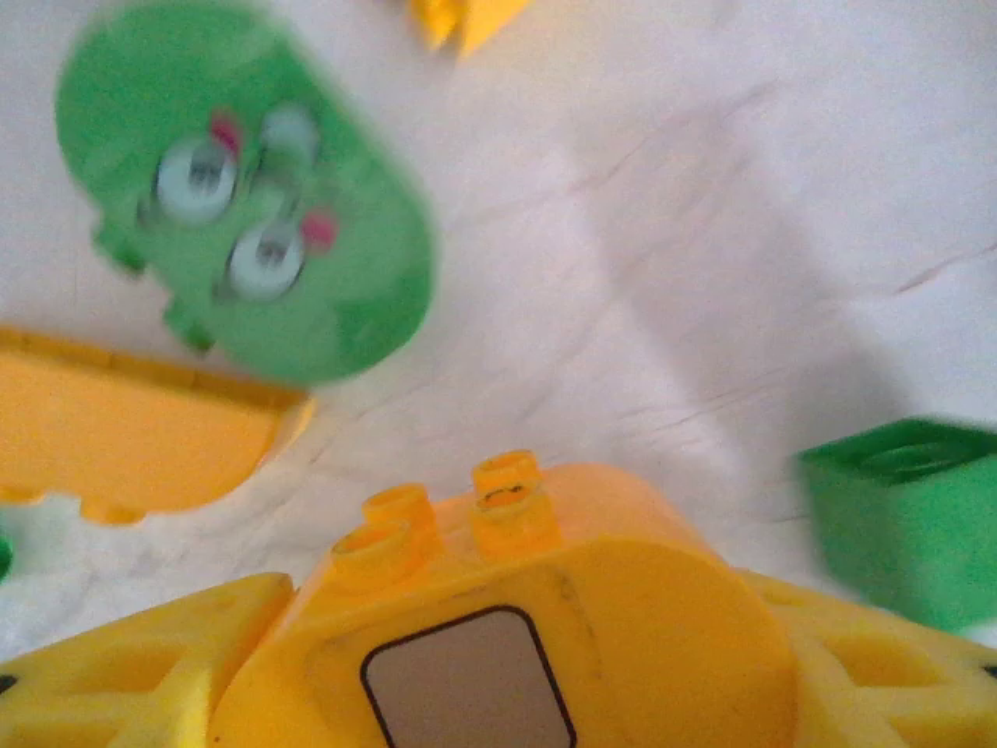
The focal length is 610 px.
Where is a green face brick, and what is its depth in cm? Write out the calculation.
Pixel: (234, 175)
Opposite edges: (150, 268), (342, 101)
Size in the image = sqrt((342 - 150)^2 + (268 - 101)^2) = 254 px
Actual size ≈ 3.8 cm
Depth = focal length * actual size / size in the image = 610 * 3.8 / 254 = 9.1 cm
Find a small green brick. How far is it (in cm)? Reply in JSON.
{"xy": [901, 491], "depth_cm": 10.2}
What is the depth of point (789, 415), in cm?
13.3
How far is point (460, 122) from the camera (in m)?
0.12
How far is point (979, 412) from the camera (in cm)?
13.8
